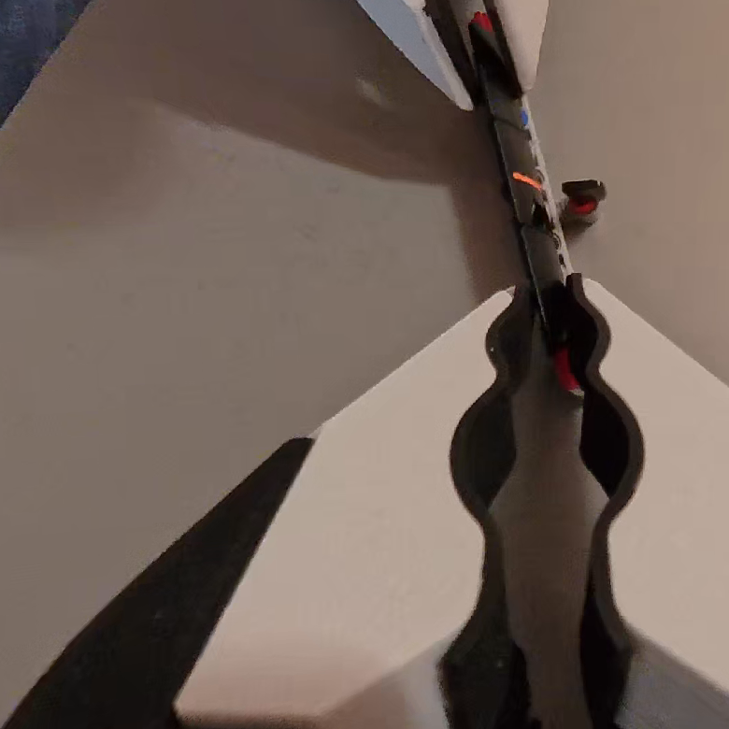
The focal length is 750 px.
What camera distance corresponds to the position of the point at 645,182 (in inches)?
6.52

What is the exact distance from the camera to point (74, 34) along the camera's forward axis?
23.5 centimetres

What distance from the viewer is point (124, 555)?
19.4 centimetres

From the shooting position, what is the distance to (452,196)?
183 mm

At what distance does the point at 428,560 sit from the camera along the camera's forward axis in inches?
3.06

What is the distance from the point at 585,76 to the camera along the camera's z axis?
177 millimetres

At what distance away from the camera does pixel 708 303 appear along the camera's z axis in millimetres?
155
